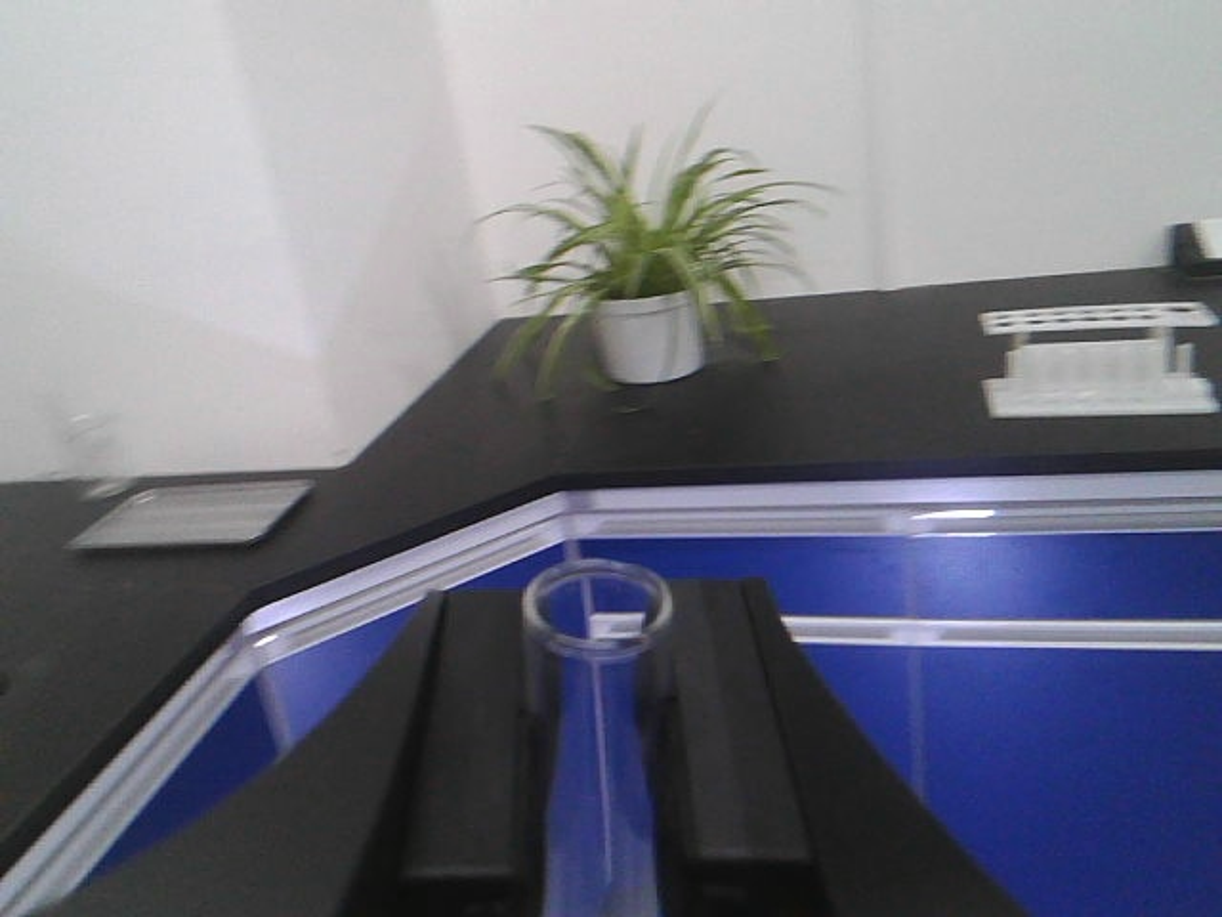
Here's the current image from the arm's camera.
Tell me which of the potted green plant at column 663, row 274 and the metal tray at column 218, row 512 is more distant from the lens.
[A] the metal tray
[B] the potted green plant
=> B
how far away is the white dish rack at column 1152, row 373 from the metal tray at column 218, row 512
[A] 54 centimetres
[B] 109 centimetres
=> B
